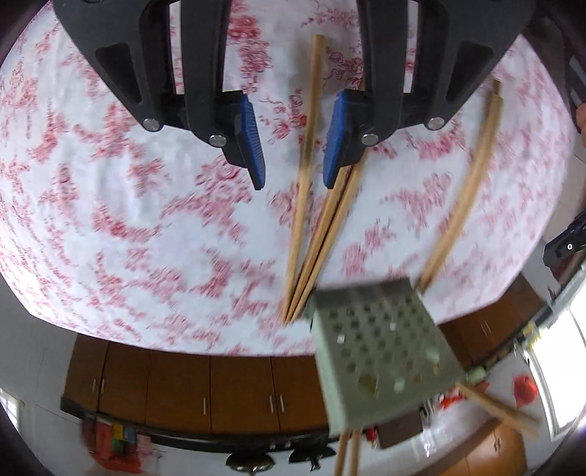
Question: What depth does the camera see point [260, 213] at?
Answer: 0.157 m

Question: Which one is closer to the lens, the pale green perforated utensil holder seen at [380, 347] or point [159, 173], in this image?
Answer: Point [159, 173]

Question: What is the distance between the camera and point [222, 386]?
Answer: 1.014 m

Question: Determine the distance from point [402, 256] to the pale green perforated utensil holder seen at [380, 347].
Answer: 0.094 m

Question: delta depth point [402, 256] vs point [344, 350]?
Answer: 0.040 m

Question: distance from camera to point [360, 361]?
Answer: 0.159 m

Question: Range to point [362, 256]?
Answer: 0.200 m

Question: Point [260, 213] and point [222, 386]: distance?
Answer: 1.268 m

